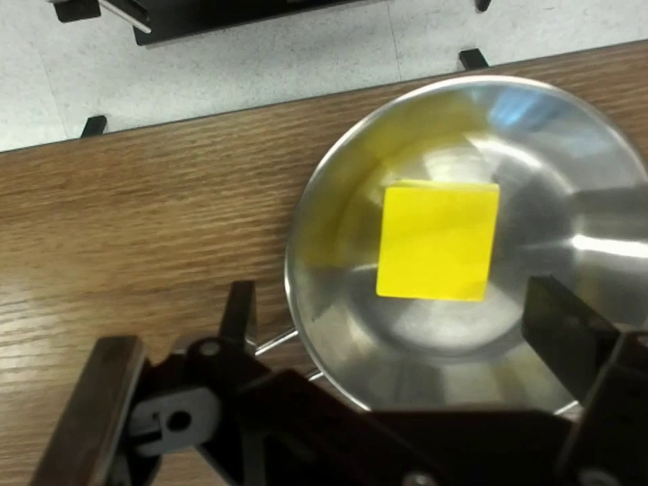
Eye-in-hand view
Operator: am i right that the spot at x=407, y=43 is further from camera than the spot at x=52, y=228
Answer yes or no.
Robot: Yes
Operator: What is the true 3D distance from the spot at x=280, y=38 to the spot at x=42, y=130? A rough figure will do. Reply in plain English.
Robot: My estimate is 461 mm.
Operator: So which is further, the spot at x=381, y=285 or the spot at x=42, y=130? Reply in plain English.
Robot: The spot at x=42, y=130 is further away.
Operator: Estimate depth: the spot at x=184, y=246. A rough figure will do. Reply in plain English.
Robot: Close to 208 mm.
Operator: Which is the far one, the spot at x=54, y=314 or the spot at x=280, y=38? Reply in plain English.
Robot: Farther: the spot at x=280, y=38
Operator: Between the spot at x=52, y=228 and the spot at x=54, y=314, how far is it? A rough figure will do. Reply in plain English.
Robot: Somewhere around 39 mm.
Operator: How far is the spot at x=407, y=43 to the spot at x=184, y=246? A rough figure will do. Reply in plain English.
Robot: Straight line: 764 mm.
